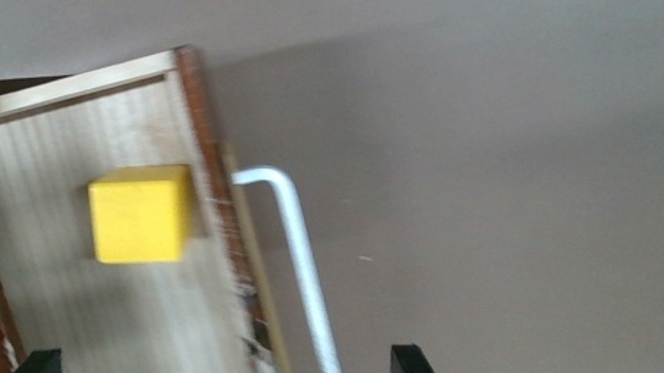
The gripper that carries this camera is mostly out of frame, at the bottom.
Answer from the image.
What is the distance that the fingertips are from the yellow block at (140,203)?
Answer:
Roughly 164 millimetres
